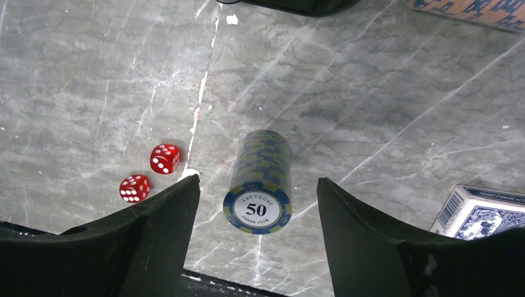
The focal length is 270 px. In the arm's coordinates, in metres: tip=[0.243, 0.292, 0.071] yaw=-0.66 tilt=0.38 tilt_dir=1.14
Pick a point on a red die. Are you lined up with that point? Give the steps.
Red die: pixel (164, 158)
Where the gripper would land: (257, 179)
Error right in the picture ≈ -0.075 m
Error up in the picture ≈ -0.015 m (measured in the arm's xy plane; from this camera angle, the point appears above the landing spot)
Picture right, in the arm's axes = (cos(yaw), sin(yaw)) = (cos(-0.66), sin(-0.66)) = (0.790, -0.613)
Picture up, in the arm's axes = (-sin(yaw), cos(yaw)) = (0.613, 0.790)
Move = error right × picture right + error up × picture up = -0.075 × (0.790, -0.613) + (-0.015) × (0.613, 0.790) = (-0.068, 0.034) m
Target = tip + move = (0.243, 0.292) + (-0.068, 0.034) = (0.175, 0.326) m
Distance to move = √((-0.068)² + 0.034²) = 0.076 m
Lined up (within 0.02 m)? 0.076 ≥ 0.02, so no
